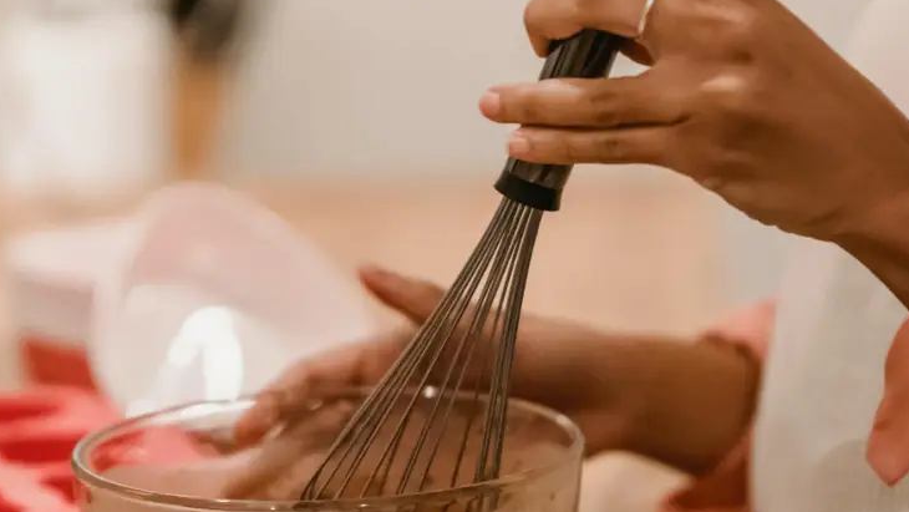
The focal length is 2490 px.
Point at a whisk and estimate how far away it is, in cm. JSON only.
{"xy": [482, 295], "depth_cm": 90.1}
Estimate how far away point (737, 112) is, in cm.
86.6
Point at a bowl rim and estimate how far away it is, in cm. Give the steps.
Position in the image: (318, 503)
Edges: (75, 470), (579, 462)
Size in pixels = sqrt((579 - 75)**2 + (470 - 462)**2) = 504 px
Actual size ~ 17.9 cm
Depth = focal length * actual size / size in pixels = 2490 * 17.9 / 504 = 88.4 cm
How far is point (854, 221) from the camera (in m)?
0.902
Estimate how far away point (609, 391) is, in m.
1.095
